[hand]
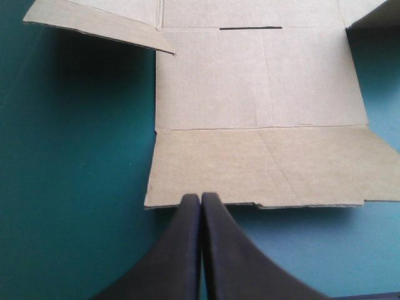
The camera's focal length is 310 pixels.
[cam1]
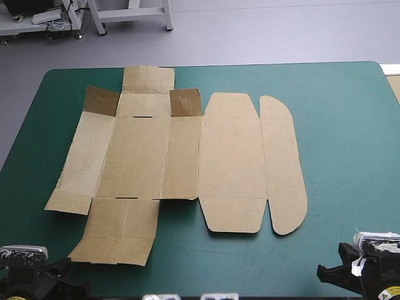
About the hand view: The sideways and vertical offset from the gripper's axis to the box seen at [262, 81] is 53 millimetres right and 23 millimetres up.
